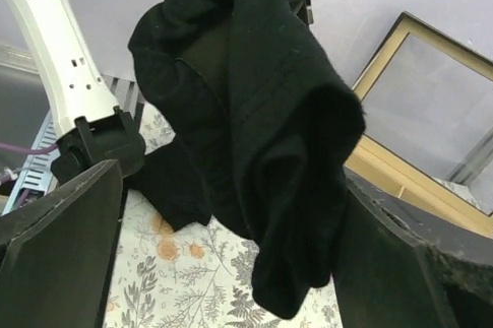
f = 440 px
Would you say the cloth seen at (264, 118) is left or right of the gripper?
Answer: right
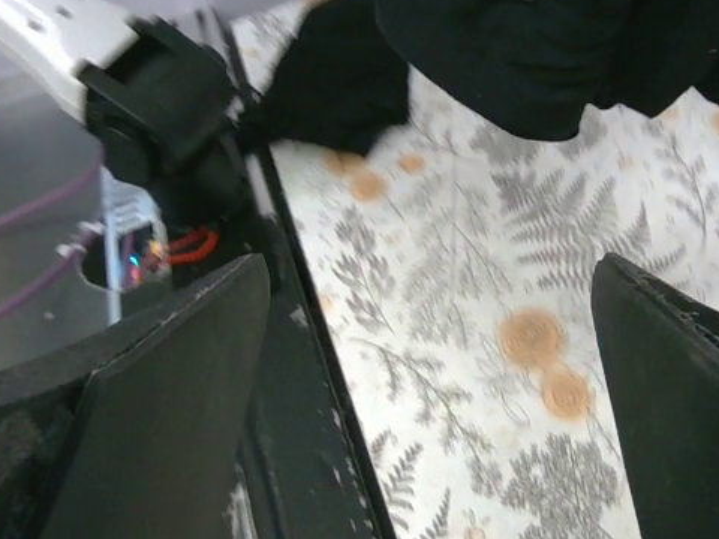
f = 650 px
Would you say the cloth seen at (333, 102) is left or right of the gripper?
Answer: left
